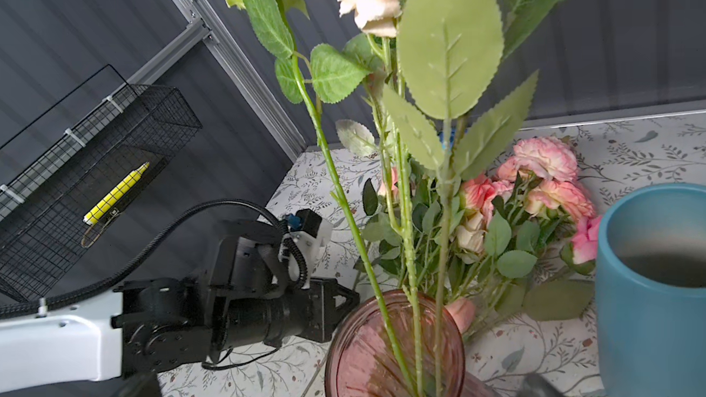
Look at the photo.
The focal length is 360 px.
What's the remaining forward stroke to the blue cylindrical pot at (683, 335)? (in cm)
~8.3 cm
how far left-right is the blue cylindrical pot at (683, 335) relative to the hand
(in cm)
right: 18.6 cm
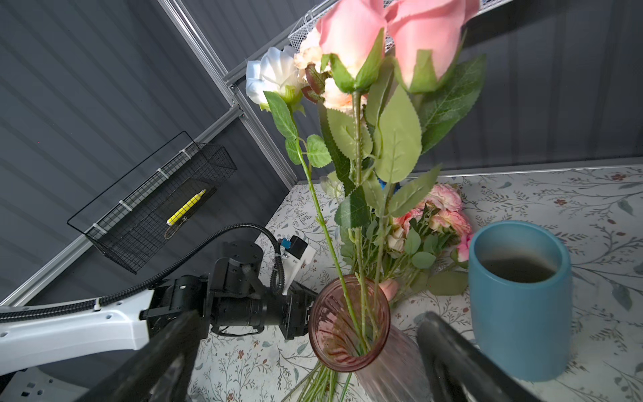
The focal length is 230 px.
What's the remaining forward stroke to the blue cylindrical pot at (521, 314)? (in cm)
~8.4 cm
how far left-right is the vase at (389, 369) relative to the hand
(in cm)
right: 9.3 cm
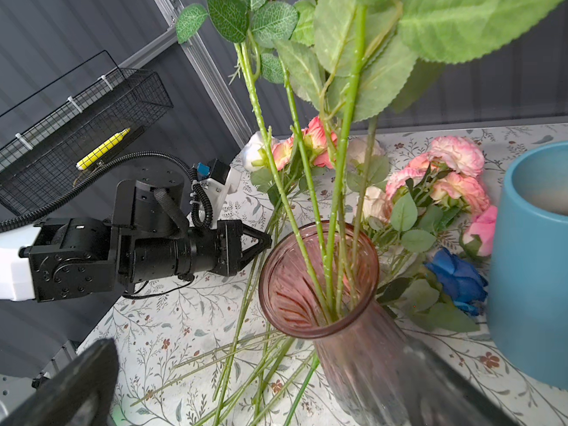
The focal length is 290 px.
What's the remaining forward stroke to the dark blue rose at (462, 281)? (in cm)
~18.7 cm
how far left-right is the dark blue rose at (462, 281) relative to the hand
(in cm)
right: 22.2 cm
